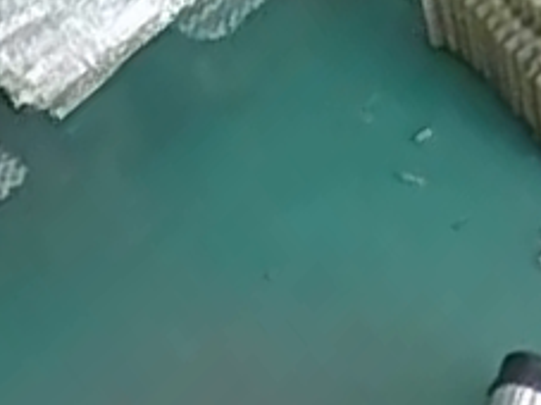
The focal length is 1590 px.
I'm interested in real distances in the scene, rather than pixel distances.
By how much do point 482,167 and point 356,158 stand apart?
0.176 ft

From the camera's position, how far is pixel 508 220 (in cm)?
65.2

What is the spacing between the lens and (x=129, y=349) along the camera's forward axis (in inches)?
25.60

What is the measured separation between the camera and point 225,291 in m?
0.653

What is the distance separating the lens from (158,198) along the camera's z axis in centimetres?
68.1

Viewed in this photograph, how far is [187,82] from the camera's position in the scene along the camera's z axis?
71.2cm

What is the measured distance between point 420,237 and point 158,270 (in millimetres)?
109

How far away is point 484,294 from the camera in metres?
0.629

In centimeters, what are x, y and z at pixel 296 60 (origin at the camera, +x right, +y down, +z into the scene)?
(1.2, -6.3, 71.4)

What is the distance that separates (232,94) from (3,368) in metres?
0.154

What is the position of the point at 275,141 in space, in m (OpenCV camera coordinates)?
(0.002, -0.026, 0.686)

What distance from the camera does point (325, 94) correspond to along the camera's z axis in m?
0.698

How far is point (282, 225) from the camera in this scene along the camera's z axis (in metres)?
0.662

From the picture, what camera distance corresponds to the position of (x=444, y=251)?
2.120 feet

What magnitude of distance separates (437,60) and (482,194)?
0.077 meters

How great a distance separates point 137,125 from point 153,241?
59 mm

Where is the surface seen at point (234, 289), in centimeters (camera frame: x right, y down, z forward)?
(-1.4, 3.5, 65.2)

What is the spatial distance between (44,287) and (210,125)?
99 millimetres
